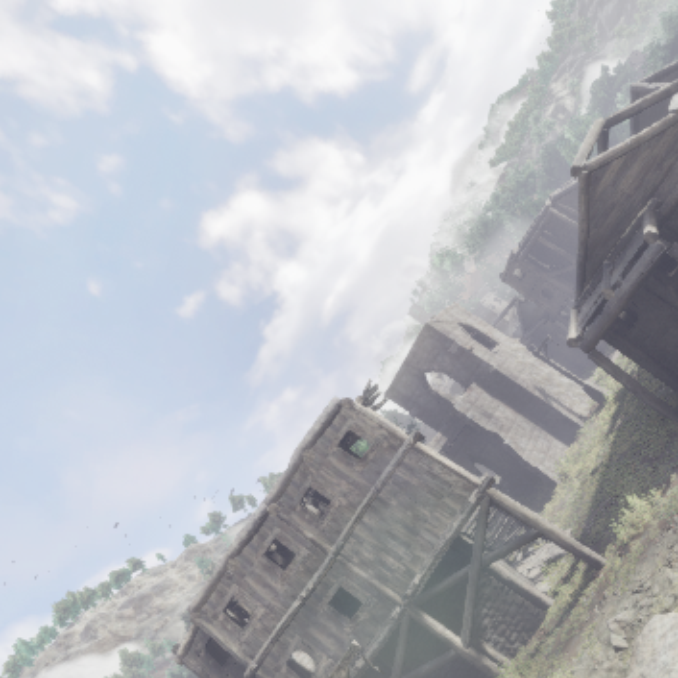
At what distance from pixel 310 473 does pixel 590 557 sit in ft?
31.3

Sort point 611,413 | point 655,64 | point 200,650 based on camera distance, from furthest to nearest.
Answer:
1. point 655,64
2. point 611,413
3. point 200,650

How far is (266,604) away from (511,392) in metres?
22.0

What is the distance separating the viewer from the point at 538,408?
3600 centimetres

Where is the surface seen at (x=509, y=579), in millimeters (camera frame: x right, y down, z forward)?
(6090, 8546, 20363)

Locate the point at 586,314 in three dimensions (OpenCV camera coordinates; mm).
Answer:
(8944, -793, 21667)

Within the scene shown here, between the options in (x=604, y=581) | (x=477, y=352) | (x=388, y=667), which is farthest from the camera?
(x=477, y=352)

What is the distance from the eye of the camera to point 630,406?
29.7 m

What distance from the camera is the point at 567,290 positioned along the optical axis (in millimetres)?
48992

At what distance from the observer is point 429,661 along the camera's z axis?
18.5 metres

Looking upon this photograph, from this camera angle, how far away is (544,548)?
80.5 feet

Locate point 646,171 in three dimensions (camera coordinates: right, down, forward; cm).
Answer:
(1021, -538, 2043)

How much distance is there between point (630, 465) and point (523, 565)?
6616mm

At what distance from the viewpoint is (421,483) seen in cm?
1979

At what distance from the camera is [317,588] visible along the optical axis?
19.6 m

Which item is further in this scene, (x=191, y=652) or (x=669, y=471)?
(x=191, y=652)

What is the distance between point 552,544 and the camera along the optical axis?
24.4 m

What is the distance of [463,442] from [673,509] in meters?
21.2

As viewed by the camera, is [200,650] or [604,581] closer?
[604,581]

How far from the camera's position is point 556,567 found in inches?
866

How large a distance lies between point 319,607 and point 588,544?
32.2 feet

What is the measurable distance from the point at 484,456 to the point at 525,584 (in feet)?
54.3
